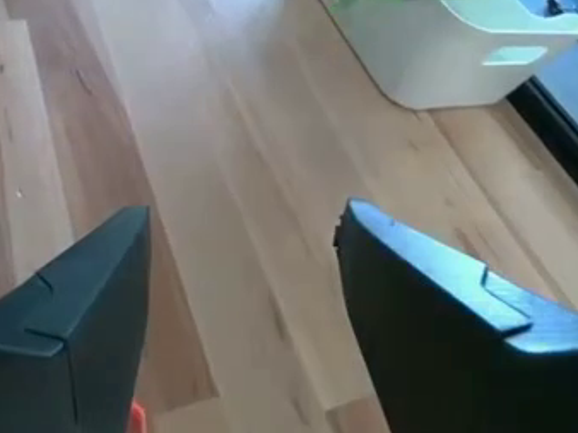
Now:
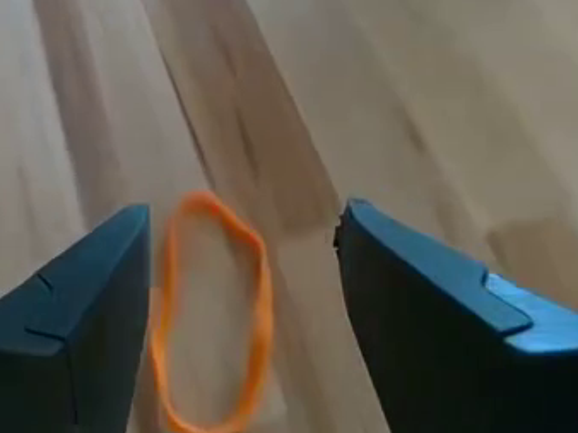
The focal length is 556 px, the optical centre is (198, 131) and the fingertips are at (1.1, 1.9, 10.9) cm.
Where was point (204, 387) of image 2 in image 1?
out of view
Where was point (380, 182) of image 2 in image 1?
[247, 362]
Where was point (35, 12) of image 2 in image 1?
out of view
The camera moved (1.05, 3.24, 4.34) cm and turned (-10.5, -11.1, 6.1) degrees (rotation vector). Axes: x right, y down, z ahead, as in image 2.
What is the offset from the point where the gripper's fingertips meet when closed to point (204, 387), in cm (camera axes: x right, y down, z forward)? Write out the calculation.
In image 1: out of view, so can't triangulate
Depth by eye ≈ 16.4 cm
Right of the camera = (x − centre x) × depth ÷ focal length = (204 − 198) × 16.4 ÷ 556 = 0.2 cm
Down from the camera = (y − centre y) × depth ÷ focal length = (387 − 131) × 16.4 ÷ 556 = 7.6 cm
Offset = (right, down, depth) − fingertips = (0.2, 7.6, 16.4) − (1.1, 1.9, 10.9) = (-0.9, 5.7, 5.5) cm
Would the fingertips close on that exact spot? no
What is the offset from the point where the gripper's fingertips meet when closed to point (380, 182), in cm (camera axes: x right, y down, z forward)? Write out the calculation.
In image 1: (247, 362)
Lens distortion: small
Corrected for the turn = (247, 362) rotated by (10.5, 11.1, -6.1) degrees = (372, 244)
Shift in y = 244 − 182 = 62 px
Pixels from centre = 244 − 131 = 113 px
Depth = (focal length × move down − pixels from centre × move ahead) ÷ shift = (556 × 3.24 − 113 × 4.34) ÷ 62 = (1801.44 − 490.42) ÷ 62 = 1311.02 ÷ 62 = 21.1 cm
Right of the camera = (x − centre x) × depth ÷ focal length = (380 − 198) × 21.1 ÷ 556 = 6.9 cm
Down from the camera = (y − centre y) × depth ÷ focal length = (182 − 131) × 21.1 ÷ 556 = 1.9 cm
Offset = (right, down, depth) − fingertips = (6.9, 1.9, 21.1) − (1.1, 1.9, 10.9) = (5.8, 0.0, 10.2) cm
Would the fingertips close on that exact spot? no
